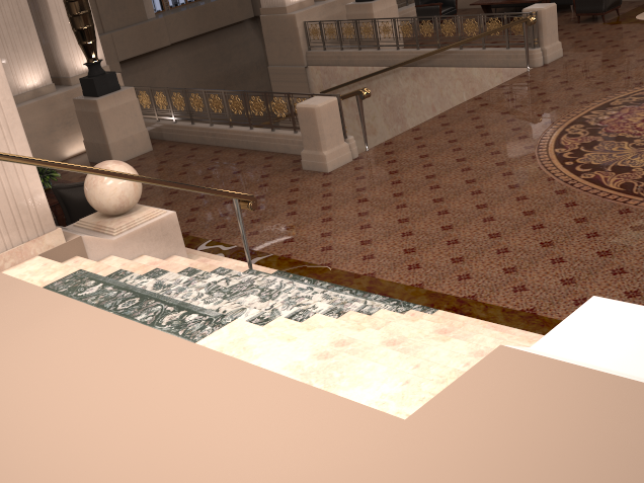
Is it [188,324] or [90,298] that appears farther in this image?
[90,298]

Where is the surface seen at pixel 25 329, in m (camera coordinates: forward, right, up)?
(5.71, -1.92, -0.57)

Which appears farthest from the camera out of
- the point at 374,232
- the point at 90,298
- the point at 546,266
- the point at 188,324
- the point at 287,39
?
the point at 287,39

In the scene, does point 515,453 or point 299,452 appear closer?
point 515,453

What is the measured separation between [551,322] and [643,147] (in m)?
3.94

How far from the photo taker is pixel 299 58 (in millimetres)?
17248

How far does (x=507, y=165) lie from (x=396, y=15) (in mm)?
7707

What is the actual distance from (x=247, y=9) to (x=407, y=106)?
33.5ft

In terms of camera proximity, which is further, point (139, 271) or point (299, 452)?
point (139, 271)

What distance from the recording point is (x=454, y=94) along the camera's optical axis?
15.0 metres

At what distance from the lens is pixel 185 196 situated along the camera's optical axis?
433 inches

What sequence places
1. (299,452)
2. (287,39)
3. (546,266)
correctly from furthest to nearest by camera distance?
(287,39)
(546,266)
(299,452)

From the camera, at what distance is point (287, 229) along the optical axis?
9336 mm

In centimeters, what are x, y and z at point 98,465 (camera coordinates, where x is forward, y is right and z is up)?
(409, -105, -105)

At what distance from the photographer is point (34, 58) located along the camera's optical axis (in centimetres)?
1364

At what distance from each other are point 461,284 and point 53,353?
3.51 m

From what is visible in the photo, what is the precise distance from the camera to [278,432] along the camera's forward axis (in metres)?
4.09

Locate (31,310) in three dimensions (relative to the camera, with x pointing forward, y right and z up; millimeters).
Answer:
(5988, -1968, -466)

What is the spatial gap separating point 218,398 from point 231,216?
18.6ft

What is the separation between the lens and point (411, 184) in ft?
32.6

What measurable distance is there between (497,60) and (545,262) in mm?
7416

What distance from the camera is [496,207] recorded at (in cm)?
887

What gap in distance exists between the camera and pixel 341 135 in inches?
432
